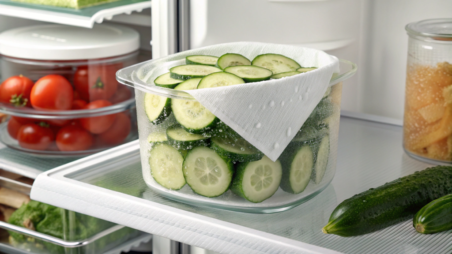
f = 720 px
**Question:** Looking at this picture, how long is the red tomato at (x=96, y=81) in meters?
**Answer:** 0.064

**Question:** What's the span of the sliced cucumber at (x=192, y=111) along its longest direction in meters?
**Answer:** 0.046

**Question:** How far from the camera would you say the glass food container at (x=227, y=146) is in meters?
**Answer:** 0.610

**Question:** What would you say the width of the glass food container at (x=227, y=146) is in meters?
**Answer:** 0.177

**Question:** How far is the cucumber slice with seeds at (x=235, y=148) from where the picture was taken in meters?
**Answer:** 0.610

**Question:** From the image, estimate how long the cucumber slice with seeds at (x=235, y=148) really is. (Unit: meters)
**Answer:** 0.046

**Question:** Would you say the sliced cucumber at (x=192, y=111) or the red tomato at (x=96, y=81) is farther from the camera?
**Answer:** red tomato

